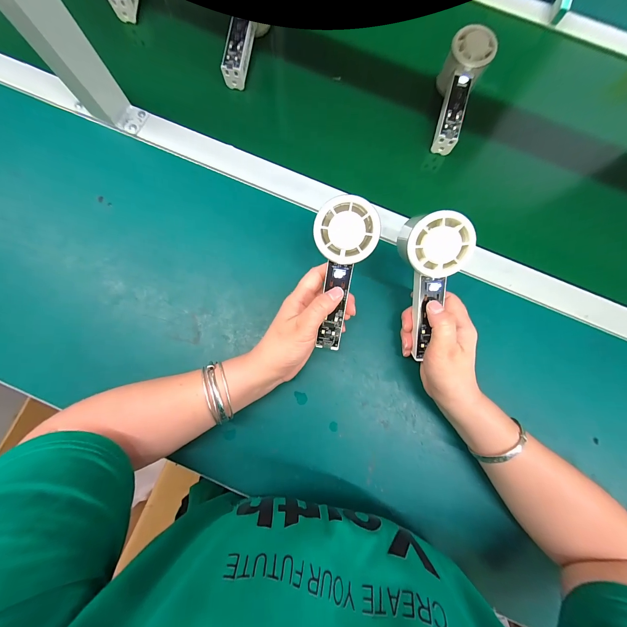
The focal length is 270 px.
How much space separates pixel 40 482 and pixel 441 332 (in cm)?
32.4

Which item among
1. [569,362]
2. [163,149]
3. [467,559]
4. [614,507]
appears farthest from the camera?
[163,149]

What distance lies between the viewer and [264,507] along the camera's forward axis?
0.719 ft

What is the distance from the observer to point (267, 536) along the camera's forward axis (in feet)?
0.626

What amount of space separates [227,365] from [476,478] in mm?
305

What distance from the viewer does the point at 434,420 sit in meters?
0.325

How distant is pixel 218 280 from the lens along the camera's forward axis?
0.348m

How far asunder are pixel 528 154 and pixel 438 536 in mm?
1297

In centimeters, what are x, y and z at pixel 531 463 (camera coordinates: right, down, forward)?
(21.2, 14.6, 26.5)

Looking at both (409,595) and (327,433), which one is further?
(327,433)

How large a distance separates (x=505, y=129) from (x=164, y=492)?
155.3 cm

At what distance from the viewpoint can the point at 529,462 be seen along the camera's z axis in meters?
0.265

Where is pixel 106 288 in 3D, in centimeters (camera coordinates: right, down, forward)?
(-26.0, -3.1, 34.3)

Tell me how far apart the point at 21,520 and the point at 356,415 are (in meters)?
0.274

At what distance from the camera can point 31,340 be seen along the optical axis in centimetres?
34.1

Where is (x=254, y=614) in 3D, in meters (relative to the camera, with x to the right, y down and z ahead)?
(-0.032, 0.163, 0.147)

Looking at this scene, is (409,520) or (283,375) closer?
(283,375)

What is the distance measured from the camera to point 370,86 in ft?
1.468

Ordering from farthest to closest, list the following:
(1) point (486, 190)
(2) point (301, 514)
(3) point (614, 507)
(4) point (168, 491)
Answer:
(1) point (486, 190), (4) point (168, 491), (3) point (614, 507), (2) point (301, 514)

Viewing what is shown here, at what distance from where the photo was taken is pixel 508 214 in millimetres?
1185

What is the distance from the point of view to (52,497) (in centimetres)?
17.2

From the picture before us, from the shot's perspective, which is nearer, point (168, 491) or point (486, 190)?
point (168, 491)

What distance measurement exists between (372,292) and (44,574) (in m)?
0.338
